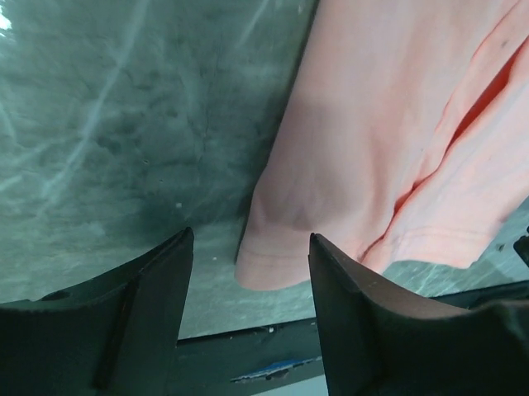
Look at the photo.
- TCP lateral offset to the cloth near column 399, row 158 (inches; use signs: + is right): 2.7
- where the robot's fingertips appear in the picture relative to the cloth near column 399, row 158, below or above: below
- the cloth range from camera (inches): 5.8
